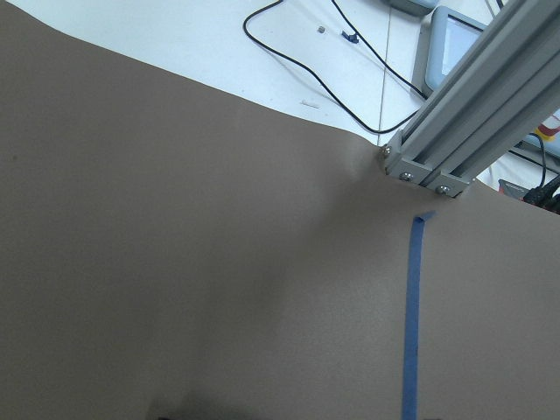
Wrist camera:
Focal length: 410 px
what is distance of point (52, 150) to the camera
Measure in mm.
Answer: Close to 264 mm.
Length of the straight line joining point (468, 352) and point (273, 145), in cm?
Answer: They're about 20.3 cm apart.
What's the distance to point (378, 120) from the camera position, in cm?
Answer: The depth is 52.5 cm.
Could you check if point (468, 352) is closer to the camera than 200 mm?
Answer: no
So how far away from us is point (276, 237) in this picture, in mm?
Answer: Roughly 279 mm.
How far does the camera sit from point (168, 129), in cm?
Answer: Approximately 29.8 cm.
